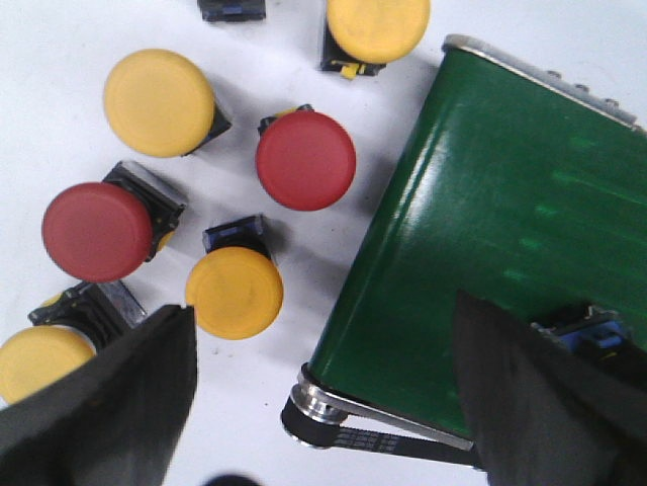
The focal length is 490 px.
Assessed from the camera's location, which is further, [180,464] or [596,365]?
[180,464]

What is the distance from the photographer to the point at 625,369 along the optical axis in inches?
7.59

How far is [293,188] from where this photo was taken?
18.8 centimetres

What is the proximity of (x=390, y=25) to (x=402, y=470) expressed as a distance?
258mm

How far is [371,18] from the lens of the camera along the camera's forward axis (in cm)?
17.9

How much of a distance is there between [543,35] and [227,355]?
241 millimetres

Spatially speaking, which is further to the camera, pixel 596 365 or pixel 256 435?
pixel 256 435

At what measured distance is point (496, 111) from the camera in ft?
0.639

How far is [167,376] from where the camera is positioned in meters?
0.098

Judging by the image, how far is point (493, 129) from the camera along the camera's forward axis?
196 mm

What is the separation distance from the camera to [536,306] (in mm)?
214

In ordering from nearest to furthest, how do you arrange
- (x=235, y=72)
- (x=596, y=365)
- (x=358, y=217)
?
(x=596, y=365) < (x=235, y=72) < (x=358, y=217)

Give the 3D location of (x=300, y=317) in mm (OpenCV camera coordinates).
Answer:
(-13, 54, 278)

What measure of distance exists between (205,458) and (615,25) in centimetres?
32.9

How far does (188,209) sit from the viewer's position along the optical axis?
260 mm

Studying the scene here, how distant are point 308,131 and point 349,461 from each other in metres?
0.214

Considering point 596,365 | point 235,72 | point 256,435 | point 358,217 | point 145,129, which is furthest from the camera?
point 256,435

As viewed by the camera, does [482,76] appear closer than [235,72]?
Yes

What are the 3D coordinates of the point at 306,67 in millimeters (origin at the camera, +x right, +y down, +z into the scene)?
(-9, -77, 251)

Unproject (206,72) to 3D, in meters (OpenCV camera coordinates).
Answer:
(-0.058, -0.073, 0.247)

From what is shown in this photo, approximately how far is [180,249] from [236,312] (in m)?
0.082

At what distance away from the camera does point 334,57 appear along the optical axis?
218mm

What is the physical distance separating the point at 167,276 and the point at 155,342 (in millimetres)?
179
